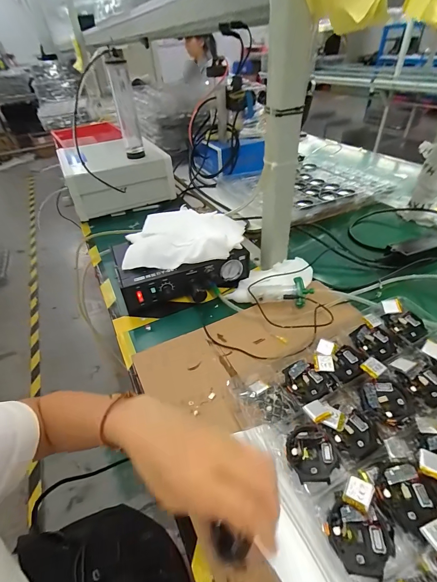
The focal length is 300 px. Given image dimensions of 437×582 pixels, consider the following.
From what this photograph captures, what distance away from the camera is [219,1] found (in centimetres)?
54.9

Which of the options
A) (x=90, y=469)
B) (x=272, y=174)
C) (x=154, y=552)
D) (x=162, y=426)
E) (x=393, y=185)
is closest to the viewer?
(x=162, y=426)

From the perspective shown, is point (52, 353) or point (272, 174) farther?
point (52, 353)

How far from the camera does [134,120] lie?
1.020 m

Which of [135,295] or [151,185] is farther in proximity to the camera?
[151,185]

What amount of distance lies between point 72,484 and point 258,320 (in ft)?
3.208

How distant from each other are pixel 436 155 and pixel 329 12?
47.5 centimetres

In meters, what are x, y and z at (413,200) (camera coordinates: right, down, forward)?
(0.472, -0.219, 0.720)

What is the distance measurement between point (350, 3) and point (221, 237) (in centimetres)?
32.5

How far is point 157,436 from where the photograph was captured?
245 mm

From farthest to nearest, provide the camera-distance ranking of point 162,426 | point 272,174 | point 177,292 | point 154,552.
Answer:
point 177,292, point 272,174, point 154,552, point 162,426

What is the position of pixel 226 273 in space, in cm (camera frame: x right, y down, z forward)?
(1.5, -3.3, 55.1)

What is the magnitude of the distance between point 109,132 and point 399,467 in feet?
5.263

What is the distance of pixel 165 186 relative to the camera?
0.843 metres

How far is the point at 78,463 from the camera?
1035 mm

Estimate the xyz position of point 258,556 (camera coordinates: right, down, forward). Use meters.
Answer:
(0.036, 0.240, 0.269)

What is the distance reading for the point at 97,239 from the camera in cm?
74.2

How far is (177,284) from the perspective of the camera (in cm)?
52.4

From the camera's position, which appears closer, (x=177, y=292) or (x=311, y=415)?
(x=311, y=415)

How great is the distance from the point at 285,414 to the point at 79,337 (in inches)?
58.52

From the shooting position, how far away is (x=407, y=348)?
386 millimetres

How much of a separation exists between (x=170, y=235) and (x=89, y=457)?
928 mm

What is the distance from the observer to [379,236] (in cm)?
81.7
